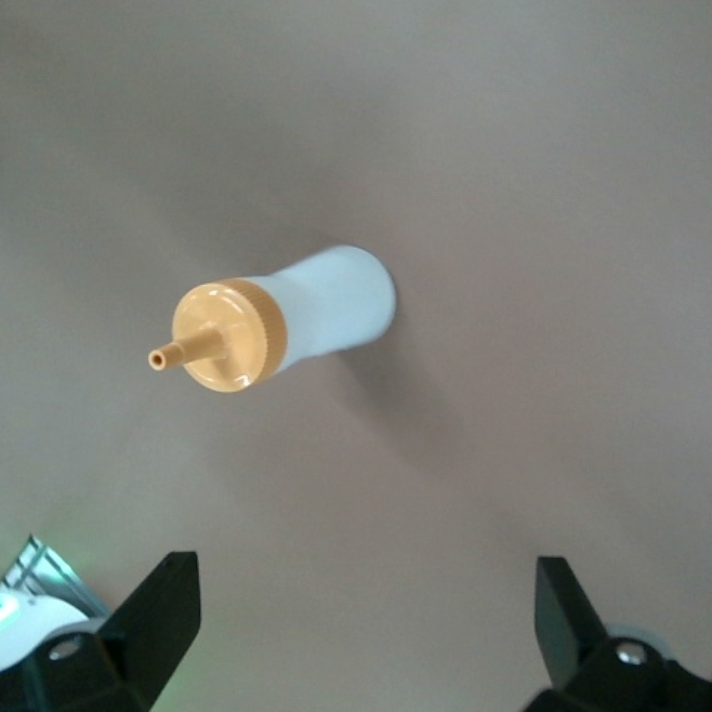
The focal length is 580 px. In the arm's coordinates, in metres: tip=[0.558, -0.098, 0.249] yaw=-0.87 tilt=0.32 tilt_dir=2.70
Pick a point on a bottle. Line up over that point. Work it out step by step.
Bottle: at (244, 330)
Spot straight below the gripper: (494, 361)
Gap right in the image ~ -0.093 m
Gap up in the image ~ 0.047 m
Image right, in the arm's axes = (cos(yaw), sin(yaw)) = (cos(-0.87), sin(-0.87)) = (0.645, -0.764)
Image up, in the arm's axes = (-sin(yaw), cos(yaw)) = (0.764, 0.645)
Move = gap right * image right + gap up * image up = -0.093 * (0.645, -0.764) + 0.047 * (0.764, 0.645) = (-0.024, 0.101) m
Target = tip + move = (0.558, -0.098) + (-0.024, 0.101) = (0.534, 0.003) m
Distance to move = sqrt((-0.024)**2 + 0.101**2) = 0.104 m
Lined up already (within 0.02 m)? 0.104 >= 0.02, so no
